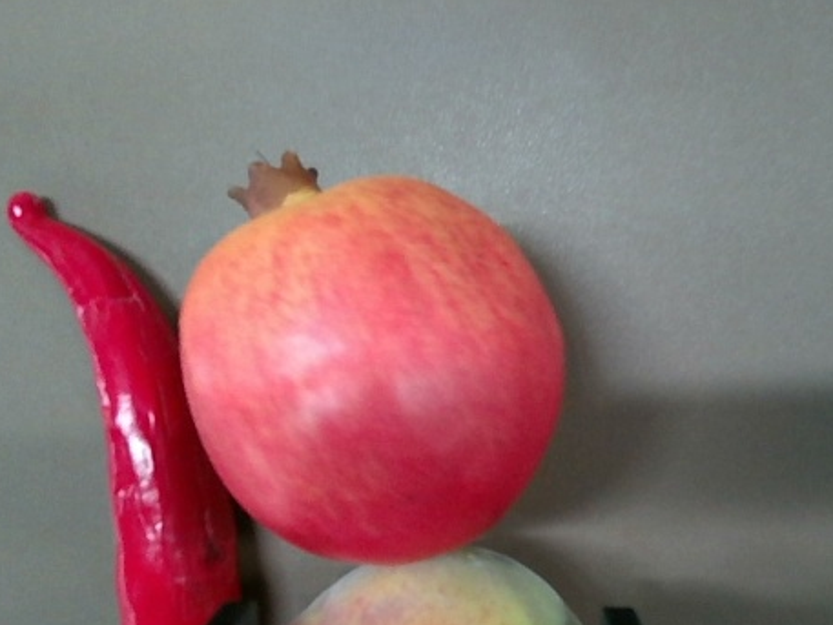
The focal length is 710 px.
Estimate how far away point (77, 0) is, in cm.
19.9
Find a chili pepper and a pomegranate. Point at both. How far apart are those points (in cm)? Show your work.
Chili pepper: pixel (170, 500), depth ≈ 18.9 cm
Pomegranate: pixel (372, 345), depth ≈ 11.6 cm
Gap in the image plane ≈ 7.6 cm
Depth gap = 18.9 - 11.6 = 7.3 cm
Distance = √(gap in the image plane² + depth gap²) = √(7.6² + 7.3²) = 10.5 cm
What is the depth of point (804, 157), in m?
0.162
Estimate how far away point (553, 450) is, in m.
0.181
